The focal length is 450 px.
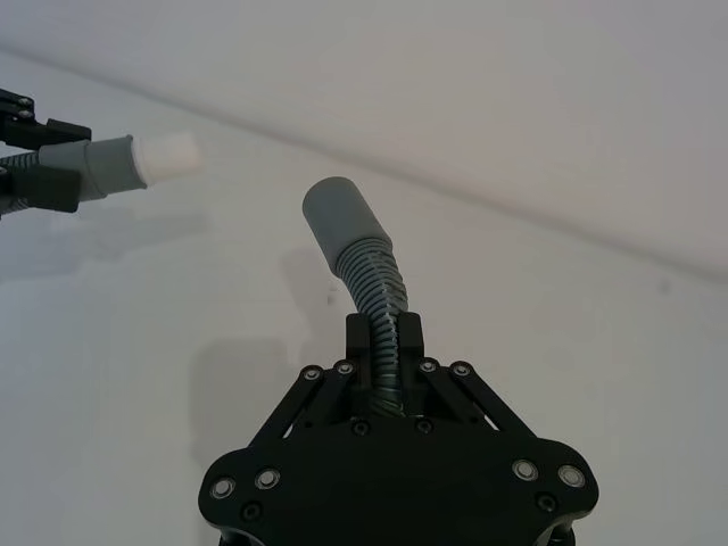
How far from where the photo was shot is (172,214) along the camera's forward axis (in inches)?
12.15

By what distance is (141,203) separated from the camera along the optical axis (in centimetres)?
31.2

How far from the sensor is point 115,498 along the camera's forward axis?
19.5 cm

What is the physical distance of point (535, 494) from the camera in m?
0.10

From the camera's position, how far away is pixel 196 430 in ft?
0.71

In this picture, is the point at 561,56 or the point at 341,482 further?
the point at 561,56

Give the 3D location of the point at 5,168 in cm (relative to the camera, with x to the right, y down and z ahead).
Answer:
(-14.4, -4.1, 17.7)

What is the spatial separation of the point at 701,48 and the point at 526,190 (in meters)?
0.13

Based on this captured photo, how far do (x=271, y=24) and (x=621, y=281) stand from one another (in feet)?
1.07

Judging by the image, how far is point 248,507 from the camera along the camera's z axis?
95 mm

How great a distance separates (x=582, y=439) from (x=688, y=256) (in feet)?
0.61

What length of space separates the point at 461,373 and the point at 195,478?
0.457 ft

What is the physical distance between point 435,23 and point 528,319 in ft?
0.68

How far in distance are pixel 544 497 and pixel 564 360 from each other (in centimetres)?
21.1

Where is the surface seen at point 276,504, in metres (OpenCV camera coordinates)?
(-0.019, 0.049, 0.094)

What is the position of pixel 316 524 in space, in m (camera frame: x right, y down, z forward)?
(-0.010, 0.051, 0.089)

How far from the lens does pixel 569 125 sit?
0.30 m

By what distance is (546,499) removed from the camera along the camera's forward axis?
0.310 feet

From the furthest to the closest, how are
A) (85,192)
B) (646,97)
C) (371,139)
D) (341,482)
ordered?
1. (371,139)
2. (646,97)
3. (85,192)
4. (341,482)

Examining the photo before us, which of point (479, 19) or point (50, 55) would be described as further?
point (50, 55)

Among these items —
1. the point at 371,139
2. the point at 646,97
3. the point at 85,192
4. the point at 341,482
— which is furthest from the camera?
the point at 371,139

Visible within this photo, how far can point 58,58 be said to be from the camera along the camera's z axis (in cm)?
41.6

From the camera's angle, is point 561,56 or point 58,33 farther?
point 58,33
